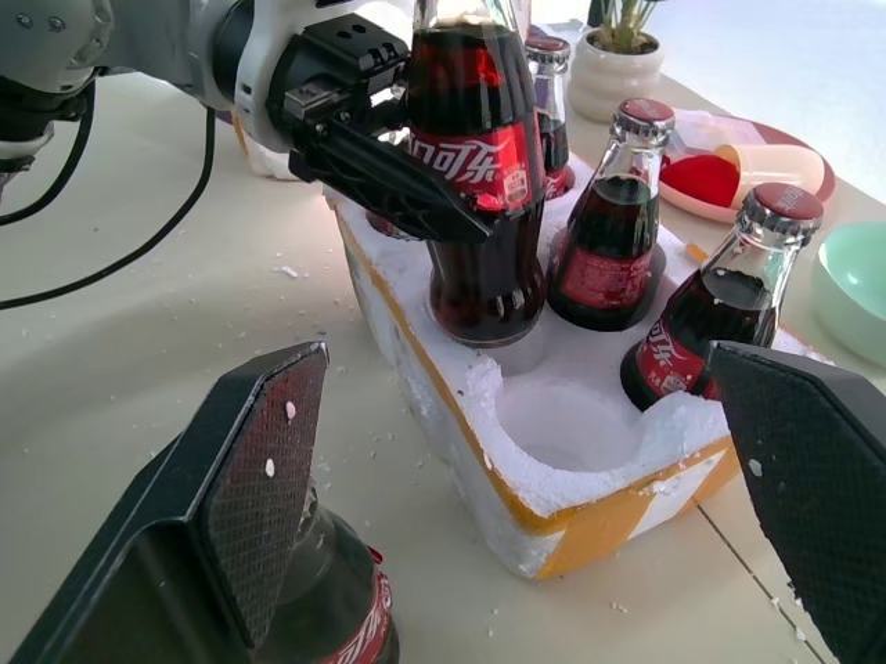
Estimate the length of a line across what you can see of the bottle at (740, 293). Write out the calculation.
Real size ≈ 10.5 cm
Edge pixels: (664, 395), (814, 196)
Size in the image = √((814 − 664)² + (395 − 196)²) = 249 px
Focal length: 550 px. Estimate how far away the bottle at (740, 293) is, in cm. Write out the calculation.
Distance = focal length × real size ÷ size in the image = 550 × 10.5 ÷ 249 = 23.2 cm
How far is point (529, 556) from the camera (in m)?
0.25
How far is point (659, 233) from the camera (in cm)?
32.0
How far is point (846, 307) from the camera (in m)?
0.38
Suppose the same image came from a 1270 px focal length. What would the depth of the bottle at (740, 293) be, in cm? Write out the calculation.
Distance = focal length × real size ÷ size in the image = 1270 × 10.5 ÷ 249 = 53.6 cm
